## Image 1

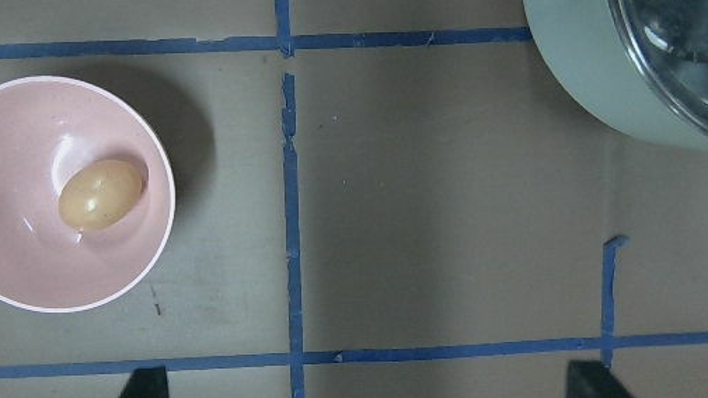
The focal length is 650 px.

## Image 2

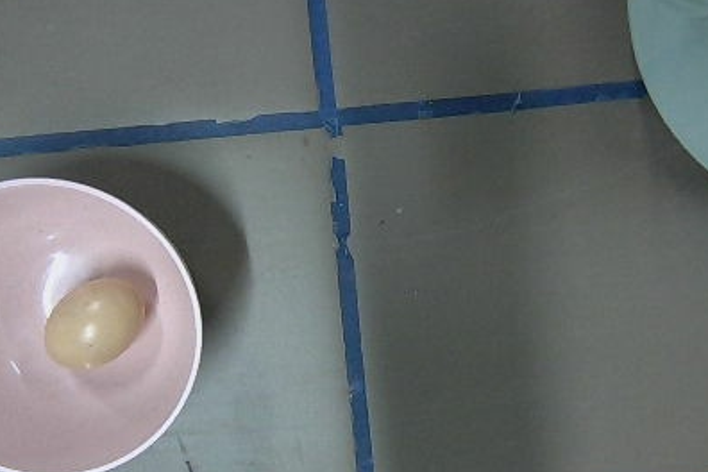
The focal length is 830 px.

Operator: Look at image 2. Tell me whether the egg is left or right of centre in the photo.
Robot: Left.
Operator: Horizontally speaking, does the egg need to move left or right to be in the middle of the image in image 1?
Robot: Right.
